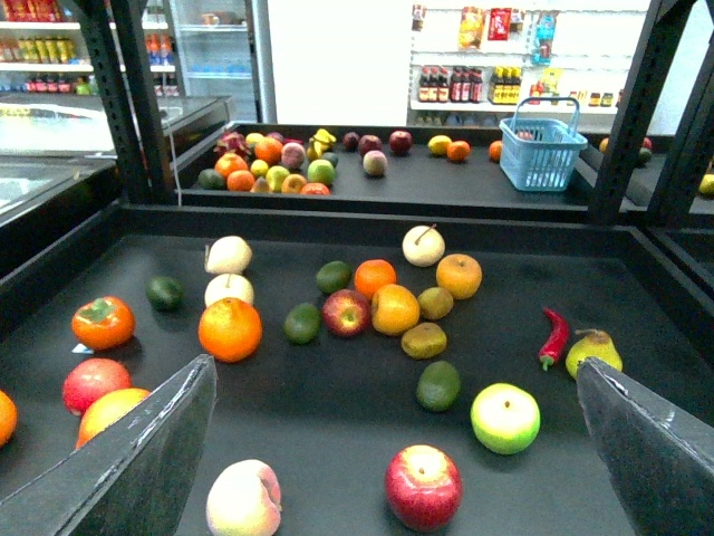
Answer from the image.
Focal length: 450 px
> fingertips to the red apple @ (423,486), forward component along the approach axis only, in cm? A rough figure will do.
21
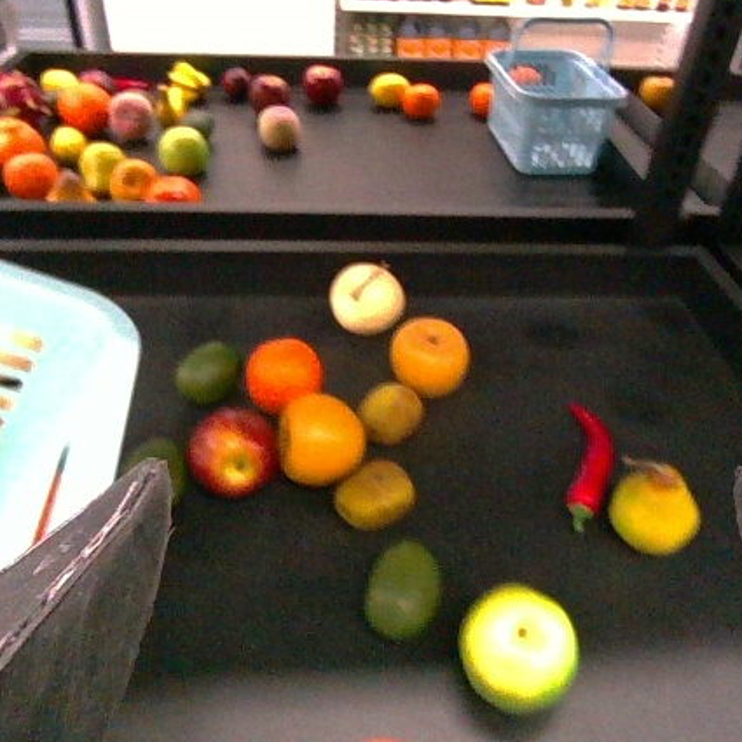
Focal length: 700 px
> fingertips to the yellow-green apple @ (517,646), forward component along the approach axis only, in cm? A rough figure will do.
24
